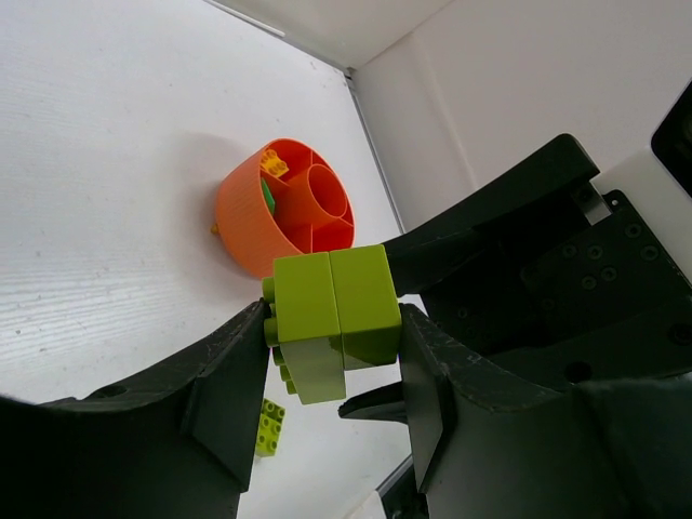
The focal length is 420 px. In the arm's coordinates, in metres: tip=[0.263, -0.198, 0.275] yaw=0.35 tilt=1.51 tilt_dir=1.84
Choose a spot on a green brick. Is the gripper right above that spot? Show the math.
Green brick: pixel (363, 285)
Where the gripper would land: (332, 311)
Error right in the picture ≈ -0.005 m, ignoring height (the point only appears right of the landing spot because of the viewpoint)
Error up in the picture ≈ 0.001 m
Picture right, in the arm's axes = (cos(yaw), sin(yaw)) = (cos(0.35), sin(0.35)) = (0.939, 0.343)
Picture up, in the arm's axes = (-sin(yaw), cos(yaw)) = (-0.343, 0.939)
Move = error right × picture right + error up × picture up = -0.005 × (0.939, 0.343) + 0.001 × (-0.343, 0.939) = (-0.005, -0.001) m
Target = tip + move = (0.263, -0.198) + (-0.005, -0.001) = (0.258, -0.199) m
Distance to move = √((-0.005)² + (-0.001)²) = 0.005 m
Lined up (within 0.02 m)? 0.005 < 0.02, so yes
